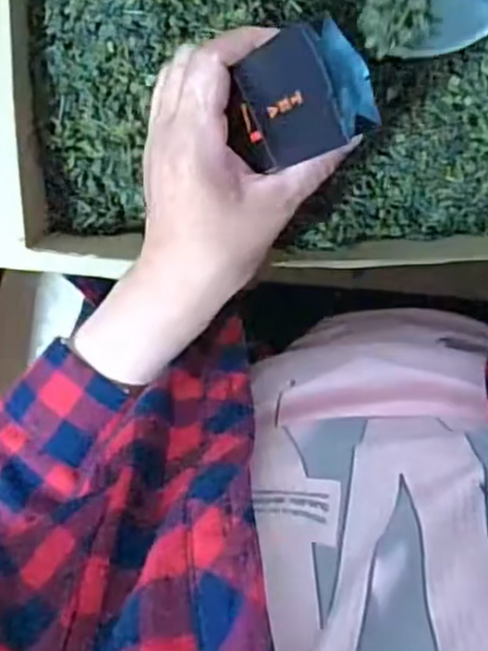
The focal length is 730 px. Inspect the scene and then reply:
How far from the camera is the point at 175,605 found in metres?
0.24

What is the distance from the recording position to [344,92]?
0.30 meters

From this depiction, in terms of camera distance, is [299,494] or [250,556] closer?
[250,556]

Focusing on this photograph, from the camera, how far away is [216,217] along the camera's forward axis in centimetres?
33.6

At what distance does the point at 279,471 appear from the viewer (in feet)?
0.97

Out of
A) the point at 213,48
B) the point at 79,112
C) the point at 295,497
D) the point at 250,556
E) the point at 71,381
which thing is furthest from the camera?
the point at 79,112

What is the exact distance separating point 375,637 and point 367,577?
16mm

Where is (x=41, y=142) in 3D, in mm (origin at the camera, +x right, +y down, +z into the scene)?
(-119, -107, 415)

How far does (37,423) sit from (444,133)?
276 mm

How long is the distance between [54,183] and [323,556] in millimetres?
264

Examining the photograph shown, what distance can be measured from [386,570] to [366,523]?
0.03 metres

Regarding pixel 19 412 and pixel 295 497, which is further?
pixel 19 412

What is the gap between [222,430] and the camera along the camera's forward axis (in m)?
0.32

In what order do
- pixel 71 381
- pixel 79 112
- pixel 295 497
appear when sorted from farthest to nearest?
pixel 79 112, pixel 71 381, pixel 295 497

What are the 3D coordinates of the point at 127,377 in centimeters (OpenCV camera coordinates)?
(-5.7, 2.3, 36.5)

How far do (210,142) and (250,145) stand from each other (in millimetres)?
24

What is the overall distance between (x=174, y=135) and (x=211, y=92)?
2.6cm

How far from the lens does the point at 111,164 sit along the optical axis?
423 mm

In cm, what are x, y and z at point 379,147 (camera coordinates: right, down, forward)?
(8.2, -10.8, 43.2)

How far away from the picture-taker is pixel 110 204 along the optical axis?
1.434 feet

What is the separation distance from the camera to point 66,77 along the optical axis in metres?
0.40

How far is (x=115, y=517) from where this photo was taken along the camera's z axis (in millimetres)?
277

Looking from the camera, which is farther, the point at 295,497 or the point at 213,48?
the point at 213,48
